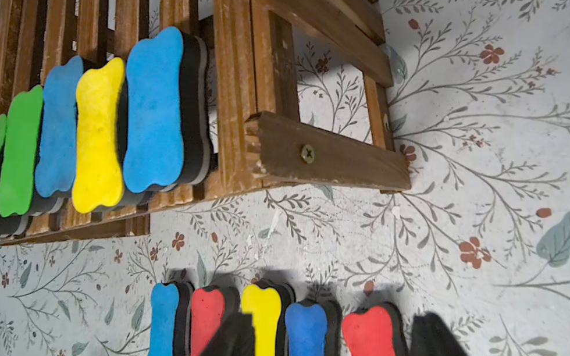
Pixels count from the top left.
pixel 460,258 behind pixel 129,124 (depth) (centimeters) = 6.4
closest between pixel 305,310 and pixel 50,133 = pixel 50,133
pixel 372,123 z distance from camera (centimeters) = 29.3
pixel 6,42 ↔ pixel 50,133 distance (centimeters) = 15.6
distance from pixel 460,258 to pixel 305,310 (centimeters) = 11.8
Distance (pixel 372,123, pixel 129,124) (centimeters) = 17.0
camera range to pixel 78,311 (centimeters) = 51.3
